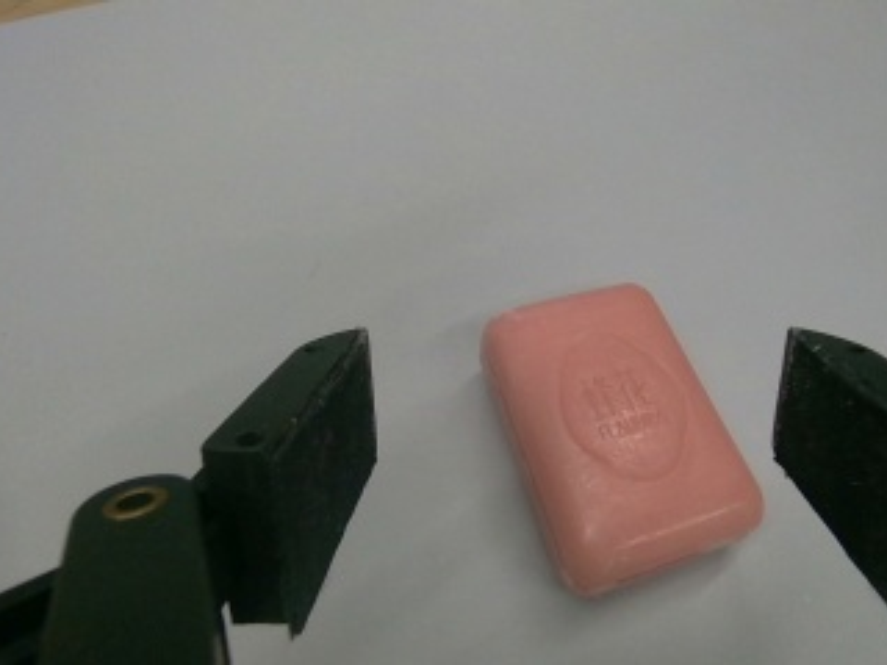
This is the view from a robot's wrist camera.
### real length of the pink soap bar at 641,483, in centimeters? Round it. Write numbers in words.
Eight centimetres.

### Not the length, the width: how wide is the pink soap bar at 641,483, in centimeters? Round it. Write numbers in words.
Five centimetres.

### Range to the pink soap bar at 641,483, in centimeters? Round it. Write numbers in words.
Fourteen centimetres.

